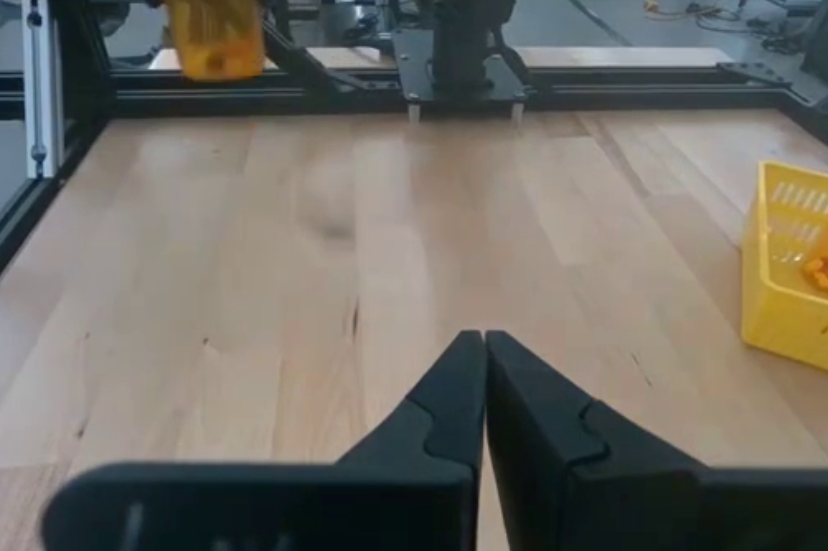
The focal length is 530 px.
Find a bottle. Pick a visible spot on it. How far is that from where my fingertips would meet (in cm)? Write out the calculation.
Where the fingertips would meet: at (482, 361), depth: about 10.9 cm
Bottle: at (211, 2), depth: about 22.0 cm
Forward = object depth - fingertip depth = 22.0 - 10.9 = 11.1 cm
Right of the fingertips: about -10.3 cm
Down from the fingertips: about -13.1 cm
Total distance = sqrt(forward^2 + right^2 + down^2) = sqrt(11.1^2 + (-10.3)^2 + (-13.1)^2) = 20.0 cm
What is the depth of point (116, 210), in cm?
40.0
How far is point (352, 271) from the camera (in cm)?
36.1
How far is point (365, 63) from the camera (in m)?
0.616
